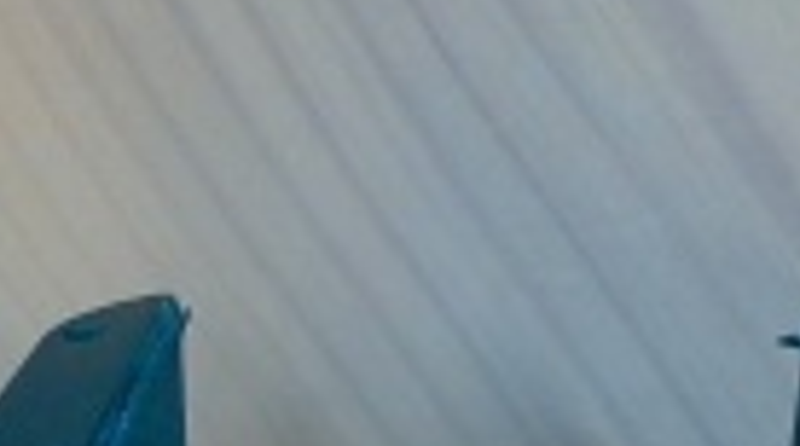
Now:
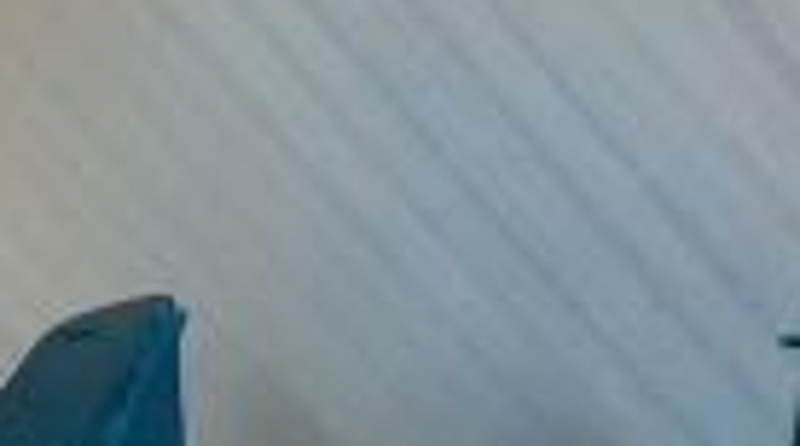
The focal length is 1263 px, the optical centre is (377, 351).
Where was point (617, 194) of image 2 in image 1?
out of view
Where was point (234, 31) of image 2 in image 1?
[326, 279]
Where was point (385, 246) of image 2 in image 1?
out of view
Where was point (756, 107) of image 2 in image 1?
out of view
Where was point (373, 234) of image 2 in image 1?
out of view
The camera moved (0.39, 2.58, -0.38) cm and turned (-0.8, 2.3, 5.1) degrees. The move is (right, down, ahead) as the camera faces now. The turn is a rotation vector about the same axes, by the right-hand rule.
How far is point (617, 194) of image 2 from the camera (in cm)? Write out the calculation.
Match in image 1: out of view, so can't triangulate
Depth by eye ~ 13.6 cm
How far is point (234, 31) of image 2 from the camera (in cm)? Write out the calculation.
Match in image 1: (326, 279)
Lens distortion: small
With the camera's turn undone = (326, 279) rotated by (0.8, -2.3, -5.1) degrees = (268, 268)
Disparity in y = 268 - 31 = 237 px
Pixels from centre = 268 - 351 = -83 px
Depth = (focal length * move down - pixels from centre * move ahead) / disparity = (1263 * 2.58 - (-83) * (-0.38)) / 237 = (3258.54 - 31.54) / 237 = 3227 / 237 = 13.6 cm
